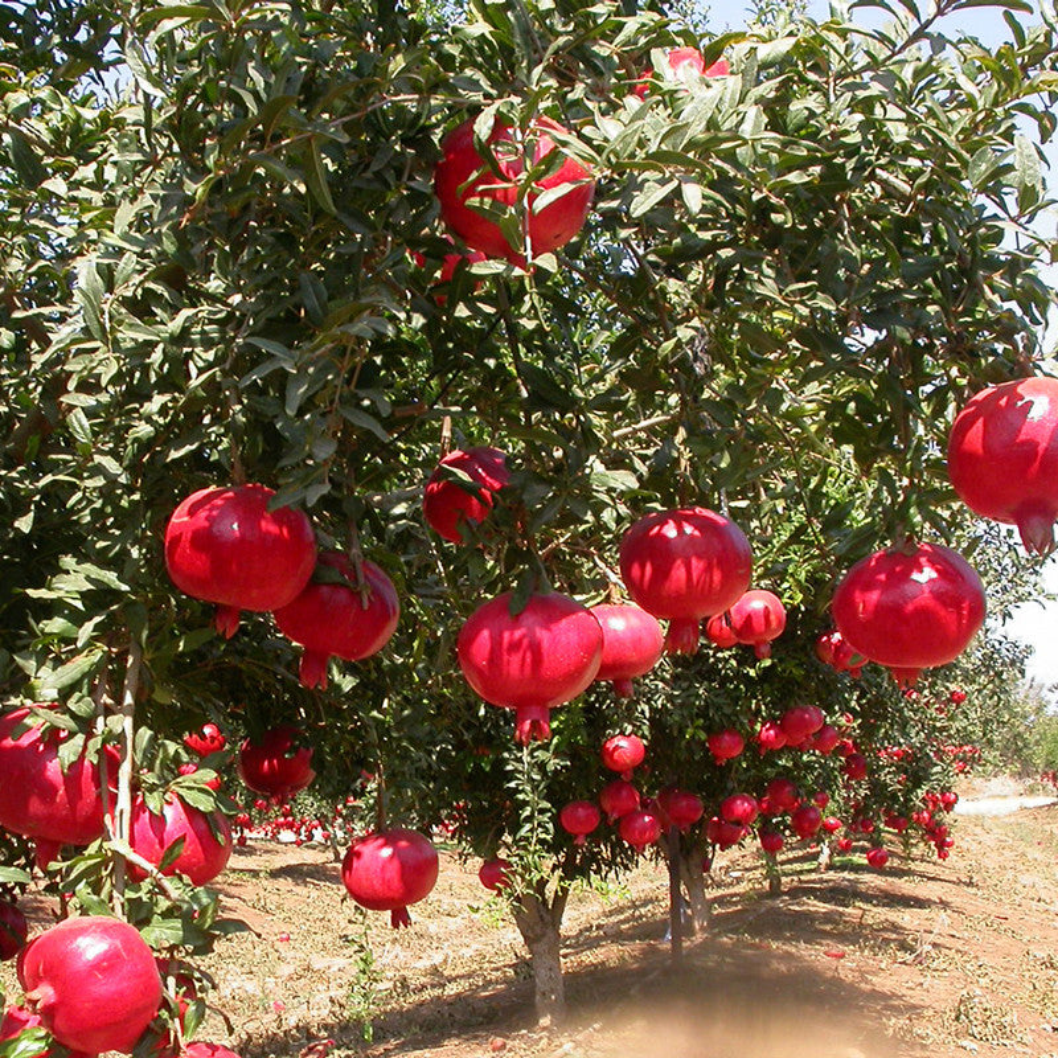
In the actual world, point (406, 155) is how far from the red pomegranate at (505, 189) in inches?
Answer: 3.4
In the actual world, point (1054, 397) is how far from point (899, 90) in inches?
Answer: 8.8
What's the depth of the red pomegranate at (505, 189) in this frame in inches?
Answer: 42.9
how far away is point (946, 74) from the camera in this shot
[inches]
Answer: 43.8
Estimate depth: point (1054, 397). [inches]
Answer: 41.2
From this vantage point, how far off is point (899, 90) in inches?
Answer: 43.0
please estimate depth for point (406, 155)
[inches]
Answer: 44.6
